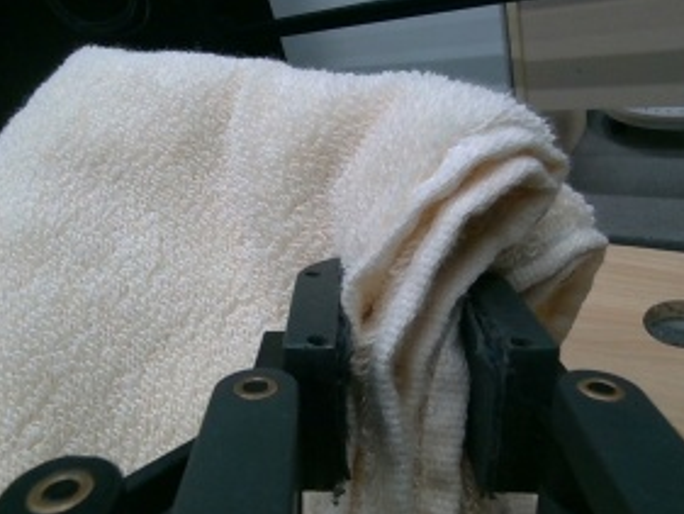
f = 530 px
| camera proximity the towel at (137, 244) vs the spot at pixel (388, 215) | spot at pixel (388, 215) |
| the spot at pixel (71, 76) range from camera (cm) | 12.6 |
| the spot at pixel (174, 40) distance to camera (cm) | 145.4 |
